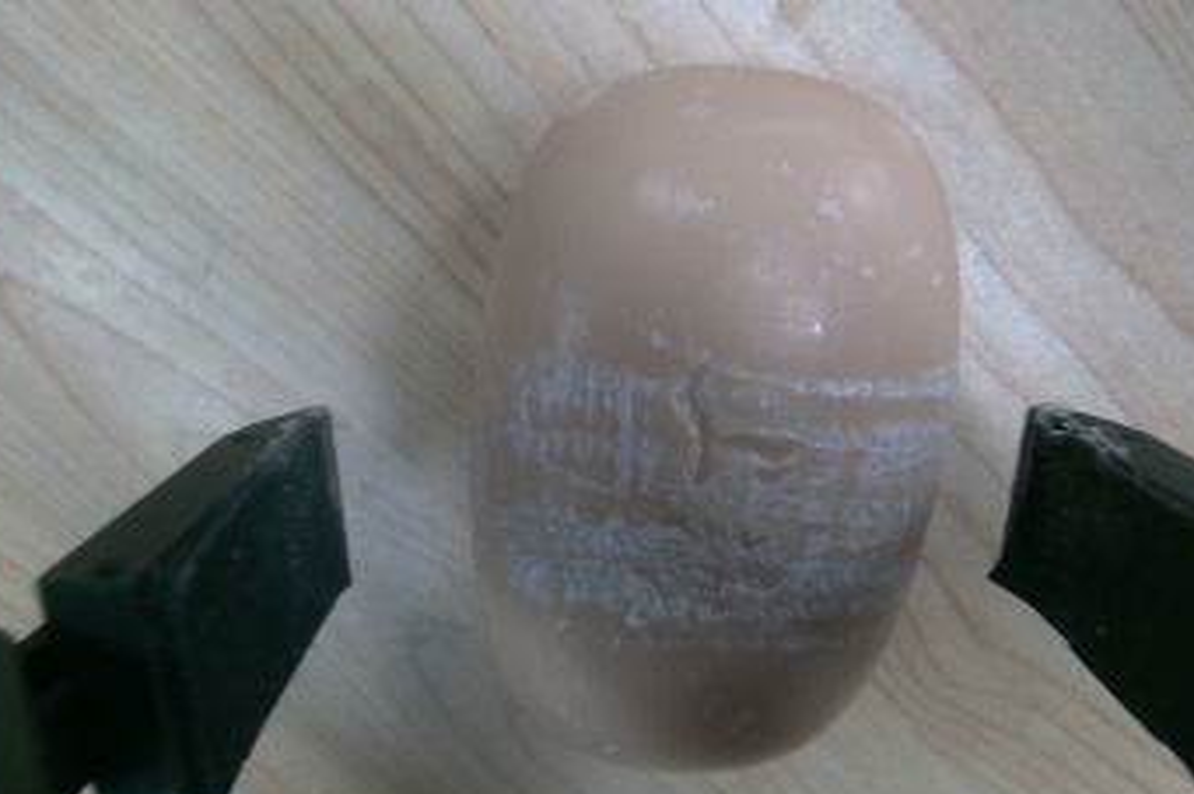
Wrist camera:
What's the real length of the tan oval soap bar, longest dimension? Roughly 2.9 inches
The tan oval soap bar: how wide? Roughly 1.9 inches
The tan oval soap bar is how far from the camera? Roughly 2.8 inches
